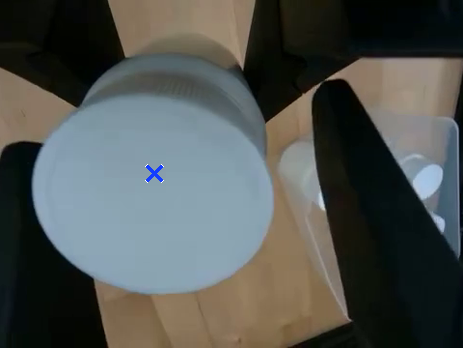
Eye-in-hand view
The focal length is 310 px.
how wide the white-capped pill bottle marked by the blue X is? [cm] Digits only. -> 3.5
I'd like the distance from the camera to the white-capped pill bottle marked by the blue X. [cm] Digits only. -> 4.6
